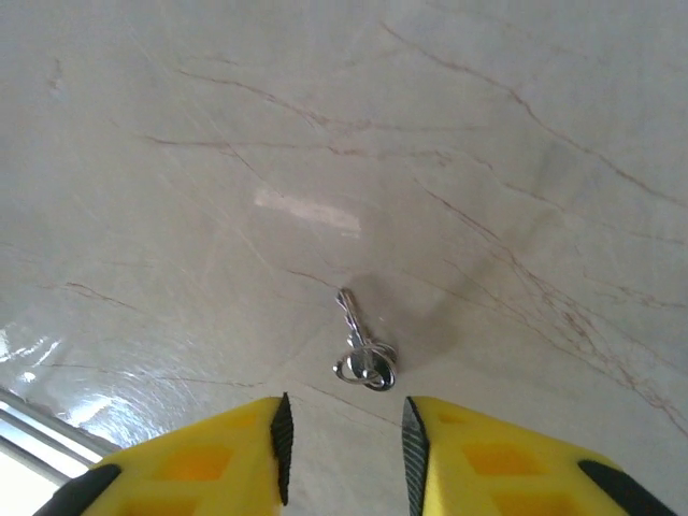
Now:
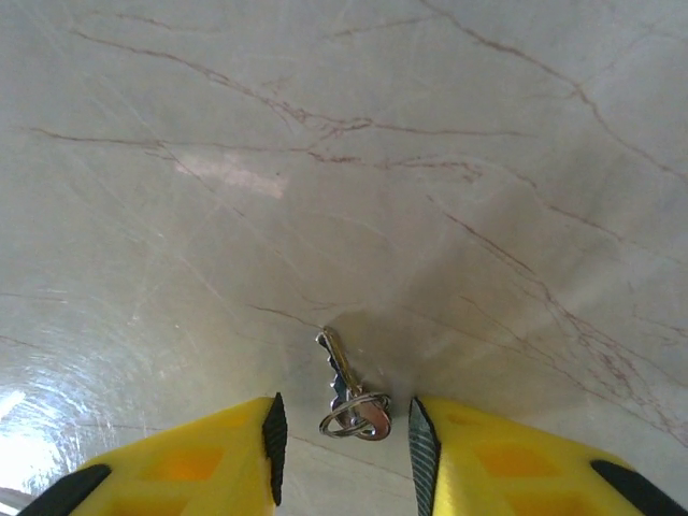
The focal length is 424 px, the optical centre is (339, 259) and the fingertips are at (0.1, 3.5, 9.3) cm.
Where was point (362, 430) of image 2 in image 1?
[372, 381]
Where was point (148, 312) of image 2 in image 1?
[214, 277]
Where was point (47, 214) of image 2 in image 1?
[149, 199]
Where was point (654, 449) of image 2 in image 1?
[623, 406]
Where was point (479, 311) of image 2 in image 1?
[461, 273]
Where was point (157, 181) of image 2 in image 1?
[225, 172]
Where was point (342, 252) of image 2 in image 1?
[354, 224]
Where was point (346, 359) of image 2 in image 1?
[360, 316]
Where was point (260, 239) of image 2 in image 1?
[295, 215]
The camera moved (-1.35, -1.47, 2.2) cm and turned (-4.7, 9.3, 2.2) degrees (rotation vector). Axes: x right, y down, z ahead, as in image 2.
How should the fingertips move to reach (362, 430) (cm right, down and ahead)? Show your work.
Match in image 1: (372, 381)
Lens distortion: small
With the camera's turn undone = (372, 381) rotated by (4.7, -9.3, -2.2) degrees = (307, 344)
Parallax in y = 344 - 430 = -86 px
Pixels from centre = 344 - 259 = 85 px
Depth = (focal length × move down - pixels from centre × move ahead) / parallax = (424 × (-1.47) - 85 × 2.2) / (-86) = (-623.28 - 187) / (-86) = -810.28 / (-86) = 9.4 cm
Right of the camera = (x - centre x) × depth / focal length = (362 - 339) × 9.4 / 424 = 0.5 cm
Down from the camera = (y - centre y) × depth / focal length = (430 - 259) × 9.4 / 424 = 3.8 cm
Offset = (right, down, depth) - fingertips = (0.5, 3.8, 9.4) - (0.1, 3.5, 9.3) = (0.4, 0.3, 0.1) cm
Between the fingers? yes
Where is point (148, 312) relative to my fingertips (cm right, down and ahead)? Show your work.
Match in image 1: (214, 277)
Lens distortion: small
With the camera's turn undone = (214, 277) rotated by (4.7, -9.3, -2.2) degrees = (135, 249)
Parallax in y = 249 - 312 = -63 px
Pixels from centre = 249 - 259 = -10 px
Depth = (focal length × move down - pixels from centre × move ahead) / parallax = (424 × (-1.47) - (-10) × 2.2) / (-63) = (-623.28 - (-22)) / (-63) = -601.28 / (-63) = 9.5 cm
Right of the camera = (x - centre x) × depth / focal length = (148 - 339) × 9.5 / 424 = -4.3 cm
Down from the camera = (y - centre y) × depth / focal length = (312 - 259) × 9.5 / 424 = 1.2 cm
Offset = (right, down, depth) - fingertips = (-4.3, 1.2, 9.5) - (0.1, 3.5, 9.3) = (-4.4, -2.3, 0.2) cm
Between the fingers? no
